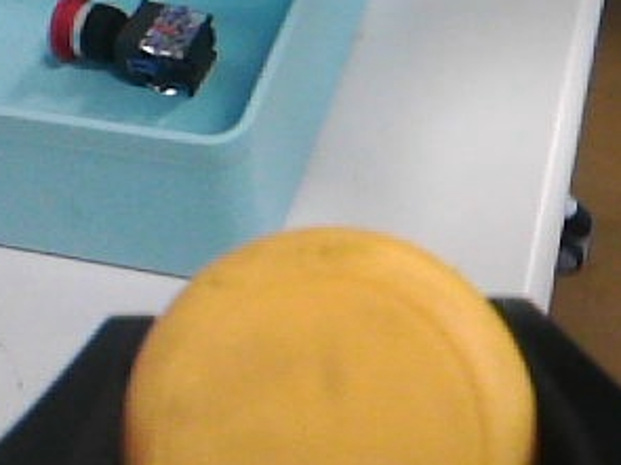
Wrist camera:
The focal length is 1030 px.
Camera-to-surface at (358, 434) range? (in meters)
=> 0.090 m
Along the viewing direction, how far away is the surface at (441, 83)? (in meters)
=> 0.496 m
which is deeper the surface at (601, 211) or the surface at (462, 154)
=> The surface at (601, 211)
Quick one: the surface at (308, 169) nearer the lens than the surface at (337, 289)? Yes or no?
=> No
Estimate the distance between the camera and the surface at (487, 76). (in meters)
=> 0.496 m
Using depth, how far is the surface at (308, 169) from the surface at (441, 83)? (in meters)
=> 0.082 m
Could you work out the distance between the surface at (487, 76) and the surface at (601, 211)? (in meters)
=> 0.851 m
